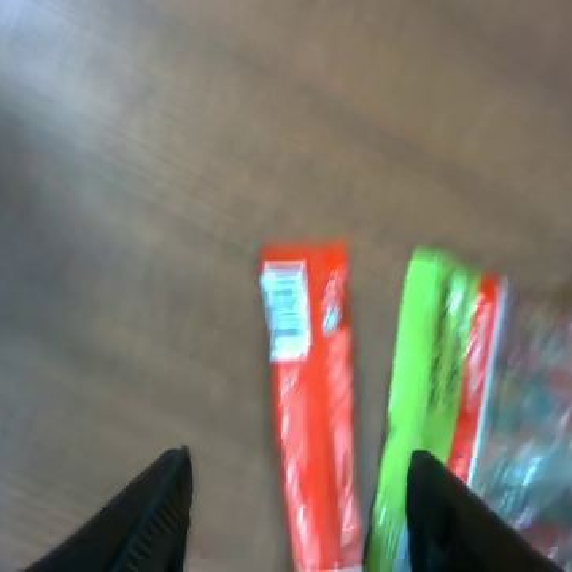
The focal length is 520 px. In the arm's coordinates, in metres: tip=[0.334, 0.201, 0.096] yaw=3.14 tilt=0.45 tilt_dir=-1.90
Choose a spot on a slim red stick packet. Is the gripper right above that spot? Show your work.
Slim red stick packet: at (312, 396)
Where the gripper would land: (258, 371)
Offset right in the picture ≈ 0.021 m
Offset up in the picture ≈ -0.010 m
Picture right, in the arm's axes = (cos(yaw), sin(yaw)) = (cos(3.14), sin(3.14)) = (-1.000, 0.002)
Picture up, in the arm's axes = (-sin(yaw), cos(yaw)) = (-0.002, -1.000)
Move = offset right · picture right + offset up · picture up = 0.021 · (-1.000, 0.002) + (-0.010) · (-0.002, -1.000) = (-0.021, 0.010) m
New position = tip + move = (0.334, 0.201) + (-0.021, 0.010) = (0.313, 0.211) m
Distance to move = √((-0.021)² + 0.010²) = 0.023 m
Lined up (within 0.02 m)? 0.023 ≥ 0.02, so no
